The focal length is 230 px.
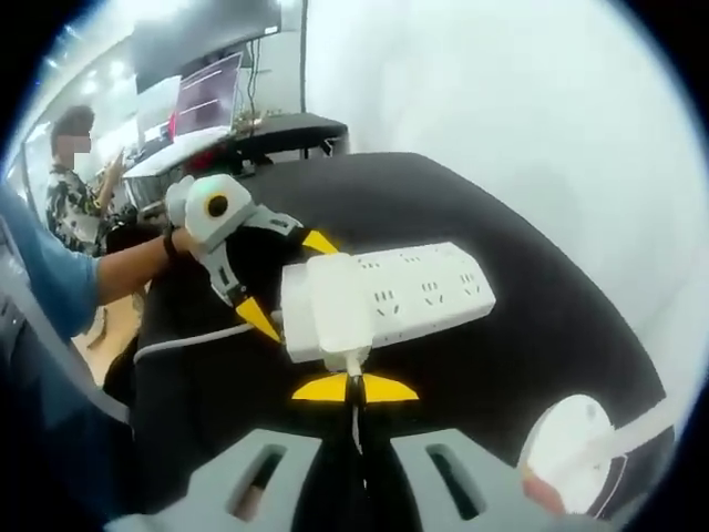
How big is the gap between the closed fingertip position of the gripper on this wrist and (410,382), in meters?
0.065

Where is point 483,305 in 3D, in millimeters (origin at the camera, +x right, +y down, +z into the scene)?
(125, 36, 203)

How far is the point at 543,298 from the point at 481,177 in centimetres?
38.0

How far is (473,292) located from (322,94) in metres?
1.793

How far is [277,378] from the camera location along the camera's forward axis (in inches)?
6.65

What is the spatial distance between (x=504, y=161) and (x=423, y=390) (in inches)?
20.02

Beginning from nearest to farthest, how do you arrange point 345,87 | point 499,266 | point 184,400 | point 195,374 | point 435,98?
point 184,400, point 195,374, point 499,266, point 435,98, point 345,87

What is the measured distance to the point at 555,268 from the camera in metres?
0.284

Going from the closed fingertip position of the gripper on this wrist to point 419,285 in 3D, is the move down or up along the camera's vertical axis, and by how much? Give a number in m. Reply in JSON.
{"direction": "up", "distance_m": 0.040}

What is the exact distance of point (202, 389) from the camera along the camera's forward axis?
15.0 cm

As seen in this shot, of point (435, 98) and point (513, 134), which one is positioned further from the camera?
point (435, 98)

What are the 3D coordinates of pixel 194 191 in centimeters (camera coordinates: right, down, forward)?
(-15.3, -7.3, 17.6)

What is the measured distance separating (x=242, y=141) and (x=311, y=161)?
27.52 inches

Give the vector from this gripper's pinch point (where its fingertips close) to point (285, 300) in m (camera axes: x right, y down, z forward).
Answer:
(-0.071, -0.028, 0.063)

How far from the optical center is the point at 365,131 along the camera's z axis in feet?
3.249

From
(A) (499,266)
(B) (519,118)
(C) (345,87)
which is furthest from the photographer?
(C) (345,87)

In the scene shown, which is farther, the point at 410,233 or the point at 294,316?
the point at 410,233

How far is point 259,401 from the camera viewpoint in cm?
15.3

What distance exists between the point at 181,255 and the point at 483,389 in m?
0.360

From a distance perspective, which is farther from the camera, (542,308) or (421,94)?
(421,94)

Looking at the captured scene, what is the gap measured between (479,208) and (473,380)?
0.351 metres

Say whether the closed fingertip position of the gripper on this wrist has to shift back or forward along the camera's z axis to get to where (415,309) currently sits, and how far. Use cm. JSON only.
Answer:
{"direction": "forward", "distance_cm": 6.8}

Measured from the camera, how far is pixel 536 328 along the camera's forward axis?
0.666 ft

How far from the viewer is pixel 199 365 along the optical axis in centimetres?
16.7

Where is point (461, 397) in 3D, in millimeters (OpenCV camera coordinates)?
(87, 106, 157)

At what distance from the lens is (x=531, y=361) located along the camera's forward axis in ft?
0.570

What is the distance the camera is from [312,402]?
0.255 feet
